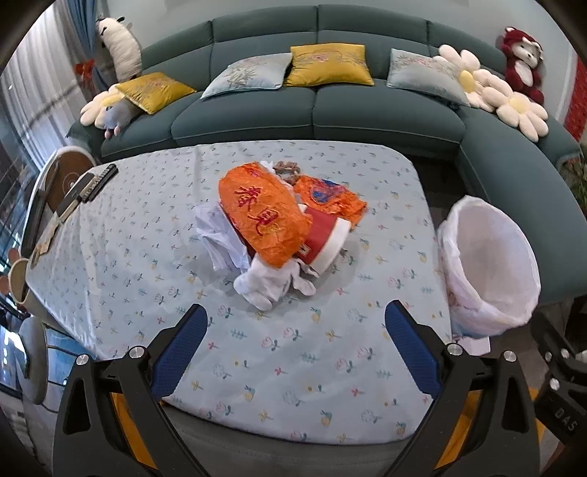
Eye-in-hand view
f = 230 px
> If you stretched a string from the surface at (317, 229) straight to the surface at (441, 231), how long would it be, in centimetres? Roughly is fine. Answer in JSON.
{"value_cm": 23}
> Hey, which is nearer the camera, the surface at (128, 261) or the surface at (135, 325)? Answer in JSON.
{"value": "surface at (135, 325)"}
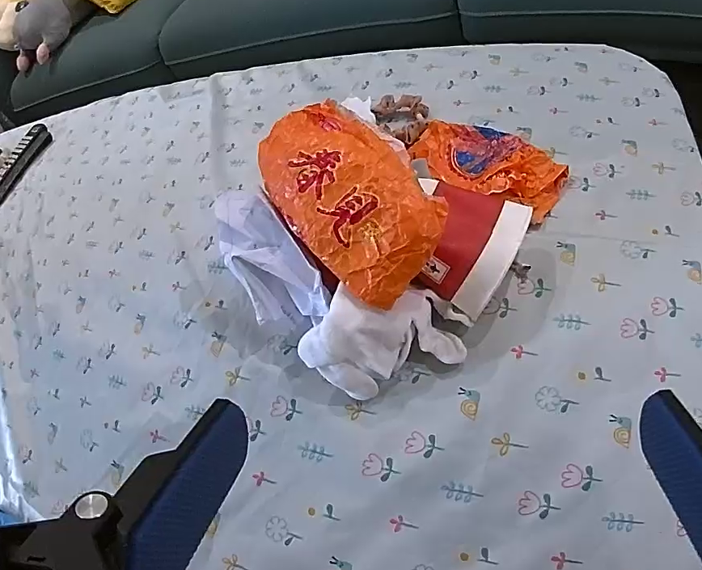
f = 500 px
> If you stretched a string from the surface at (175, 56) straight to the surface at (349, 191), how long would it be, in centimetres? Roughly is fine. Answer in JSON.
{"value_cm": 99}
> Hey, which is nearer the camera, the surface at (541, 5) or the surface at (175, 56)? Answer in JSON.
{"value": "surface at (541, 5)"}
